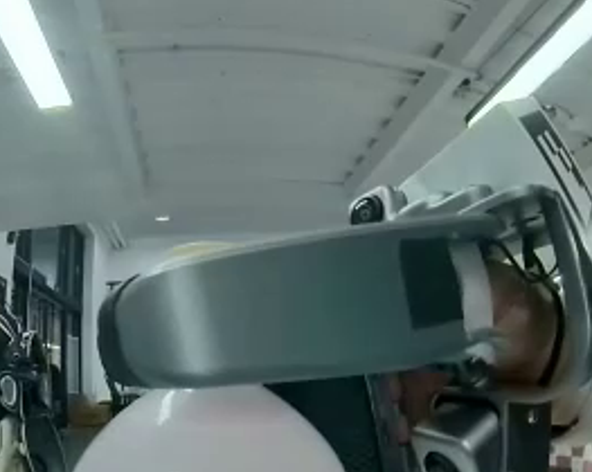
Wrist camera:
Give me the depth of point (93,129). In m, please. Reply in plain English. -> Measured from the camera, point (93,129) is 2.252m away.
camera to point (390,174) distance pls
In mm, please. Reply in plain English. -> The distance from the camera to point (390,174) is 3410mm.
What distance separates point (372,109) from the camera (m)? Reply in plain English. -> From where the picture was taken, point (372,109) is about 2.610m away.
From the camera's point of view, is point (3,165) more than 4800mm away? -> No
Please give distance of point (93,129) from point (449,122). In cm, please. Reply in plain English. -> The distance from point (93,129) to point (449,122) is 262.6cm.
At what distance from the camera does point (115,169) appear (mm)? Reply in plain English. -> Relative to the camera, point (115,169) sits at a depth of 2719mm.
